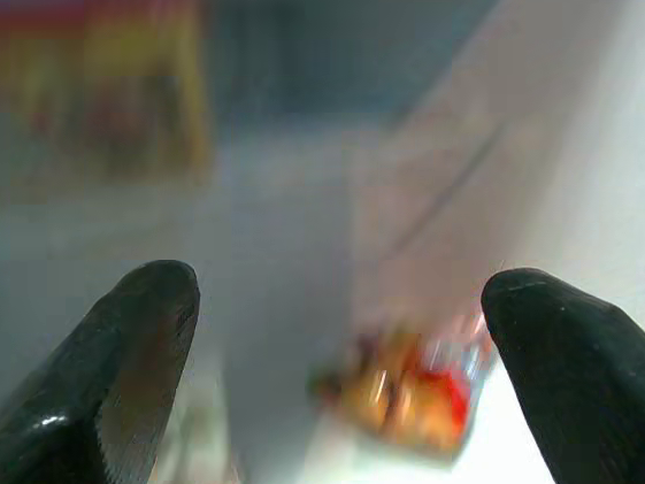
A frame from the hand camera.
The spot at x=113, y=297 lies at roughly 3 in from the camera.
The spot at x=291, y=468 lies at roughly 10 in from the camera.
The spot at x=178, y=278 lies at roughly 4 in from the camera.
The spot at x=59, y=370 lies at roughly 2 in from the camera.
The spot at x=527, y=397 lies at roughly 3 in from the camera.
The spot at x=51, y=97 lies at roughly 6 in from the camera.
